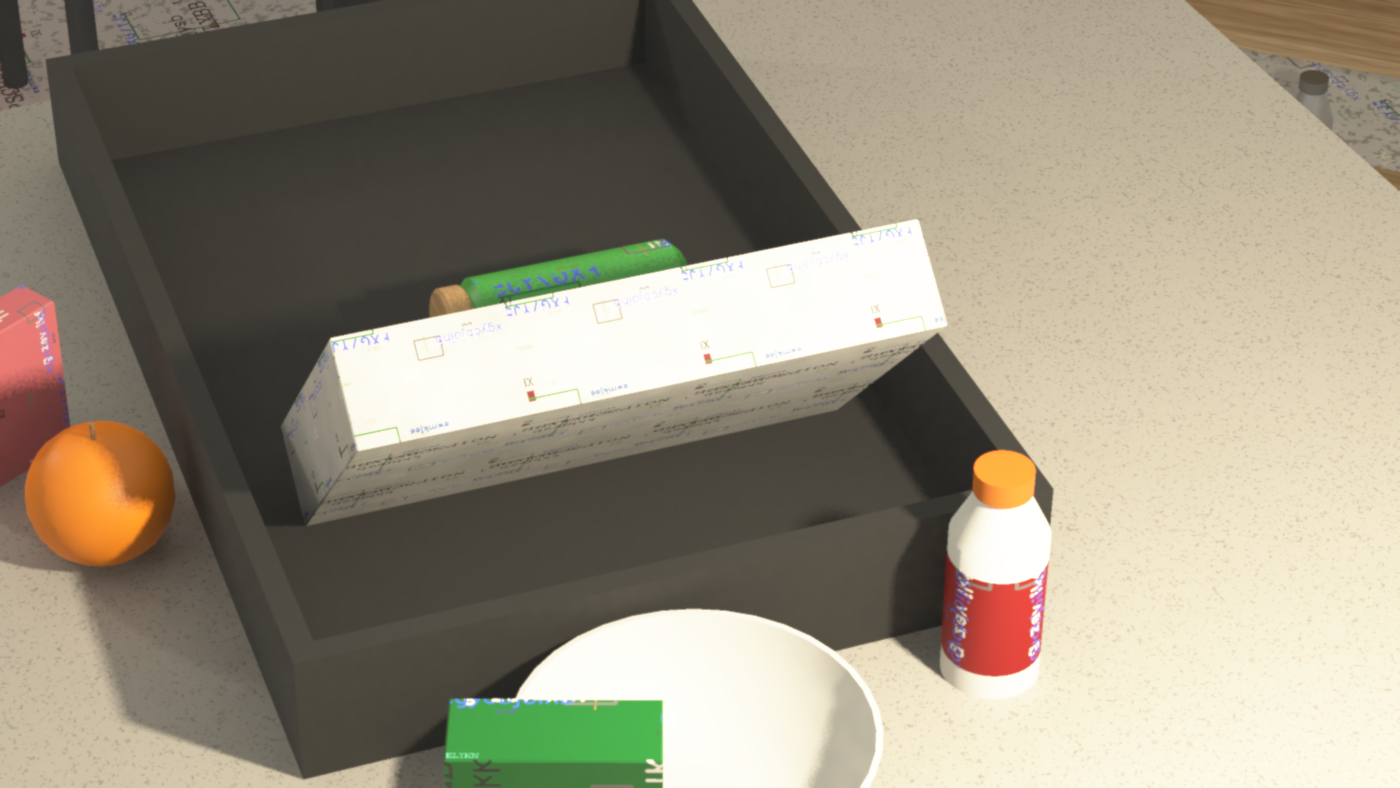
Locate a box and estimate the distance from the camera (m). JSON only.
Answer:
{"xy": [606, 370], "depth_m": 1.612}

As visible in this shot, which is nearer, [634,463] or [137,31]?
[634,463]

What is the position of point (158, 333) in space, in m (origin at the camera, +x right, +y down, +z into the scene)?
(-0.294, -0.033, 1.781)

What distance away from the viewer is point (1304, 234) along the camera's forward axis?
2003 millimetres

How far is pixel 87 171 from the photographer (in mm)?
1929

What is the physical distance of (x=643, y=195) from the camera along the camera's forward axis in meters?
2.027

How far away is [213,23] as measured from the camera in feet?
12.412

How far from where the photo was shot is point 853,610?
167.5cm

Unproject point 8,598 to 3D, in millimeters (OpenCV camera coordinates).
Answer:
(-362, 107, 1716)

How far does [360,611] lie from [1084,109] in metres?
0.663

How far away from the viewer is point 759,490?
5.872 feet

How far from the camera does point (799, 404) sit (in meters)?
1.793

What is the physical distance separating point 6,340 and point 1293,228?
782mm

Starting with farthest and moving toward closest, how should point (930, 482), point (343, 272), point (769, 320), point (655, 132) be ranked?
1. point (655, 132)
2. point (343, 272)
3. point (930, 482)
4. point (769, 320)

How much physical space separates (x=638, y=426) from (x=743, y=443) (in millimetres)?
116

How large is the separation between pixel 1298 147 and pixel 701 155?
38.0 cm

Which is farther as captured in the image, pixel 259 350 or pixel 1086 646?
pixel 259 350

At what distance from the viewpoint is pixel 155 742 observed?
1.628 m
